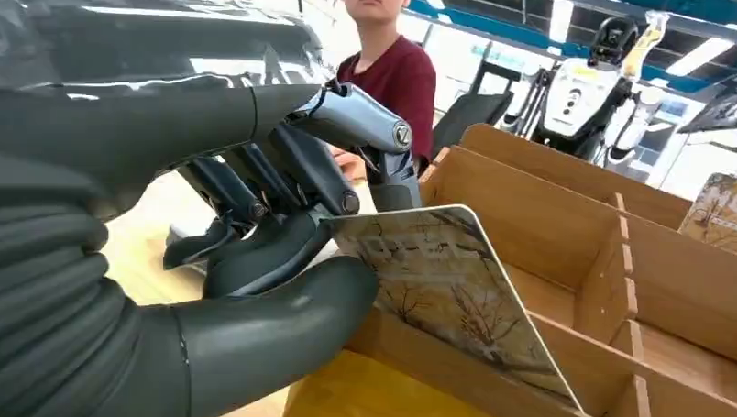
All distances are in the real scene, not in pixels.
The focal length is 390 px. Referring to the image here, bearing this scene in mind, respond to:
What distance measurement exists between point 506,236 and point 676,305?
96mm

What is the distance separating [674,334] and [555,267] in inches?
2.83

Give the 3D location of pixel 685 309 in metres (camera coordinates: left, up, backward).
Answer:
(-0.171, -0.055, -0.205)

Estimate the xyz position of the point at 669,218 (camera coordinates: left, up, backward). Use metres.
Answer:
(-0.174, -0.006, -0.220)

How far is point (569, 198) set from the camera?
0.710ft

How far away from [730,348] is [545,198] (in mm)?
123

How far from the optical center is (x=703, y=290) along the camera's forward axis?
0.198 metres

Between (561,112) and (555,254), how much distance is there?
6.164 ft

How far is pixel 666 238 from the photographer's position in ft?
0.650

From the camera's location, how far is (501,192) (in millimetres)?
233

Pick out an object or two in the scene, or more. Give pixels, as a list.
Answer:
- card (451, 294)

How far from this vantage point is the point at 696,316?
203 millimetres

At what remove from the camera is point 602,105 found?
5.884 ft

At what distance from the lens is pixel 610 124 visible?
1829 mm

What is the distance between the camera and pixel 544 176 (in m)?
0.239
